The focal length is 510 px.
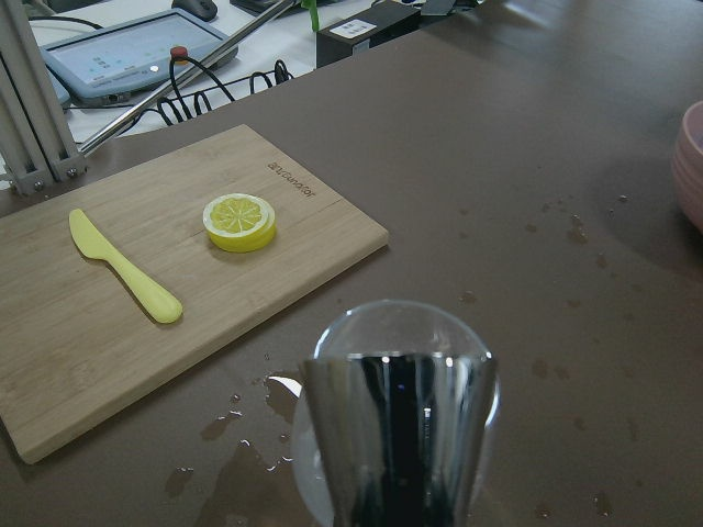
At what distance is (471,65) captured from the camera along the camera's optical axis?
0.763m

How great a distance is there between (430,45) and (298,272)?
0.538m

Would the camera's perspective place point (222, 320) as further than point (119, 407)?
Yes

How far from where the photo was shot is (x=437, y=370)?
4.94 inches

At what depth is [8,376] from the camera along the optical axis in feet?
1.166

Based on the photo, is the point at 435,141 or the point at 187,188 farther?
the point at 435,141

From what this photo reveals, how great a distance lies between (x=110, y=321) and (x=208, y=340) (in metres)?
0.078

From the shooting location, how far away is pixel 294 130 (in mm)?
618

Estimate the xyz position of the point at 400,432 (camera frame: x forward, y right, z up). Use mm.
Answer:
(125, 12, -40)

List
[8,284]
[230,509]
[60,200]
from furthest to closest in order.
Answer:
1. [60,200]
2. [8,284]
3. [230,509]

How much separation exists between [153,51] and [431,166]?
0.615 m

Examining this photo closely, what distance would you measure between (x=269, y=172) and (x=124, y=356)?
241 millimetres

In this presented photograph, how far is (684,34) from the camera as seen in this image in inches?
35.16

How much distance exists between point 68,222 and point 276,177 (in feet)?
0.646

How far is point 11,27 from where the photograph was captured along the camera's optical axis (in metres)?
0.418

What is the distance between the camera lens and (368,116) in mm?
647

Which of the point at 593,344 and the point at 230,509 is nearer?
the point at 230,509

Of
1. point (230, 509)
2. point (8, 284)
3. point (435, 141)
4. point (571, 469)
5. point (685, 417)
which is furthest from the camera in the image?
point (435, 141)

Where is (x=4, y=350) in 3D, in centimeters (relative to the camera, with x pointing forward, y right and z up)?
(36.9, -25.2, -6.1)

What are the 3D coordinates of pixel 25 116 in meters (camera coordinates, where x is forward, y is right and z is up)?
(0.462, -0.297, 0.136)

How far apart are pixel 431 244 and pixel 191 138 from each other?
1.008 feet

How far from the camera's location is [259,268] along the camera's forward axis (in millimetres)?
437

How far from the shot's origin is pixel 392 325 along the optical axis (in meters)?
0.188
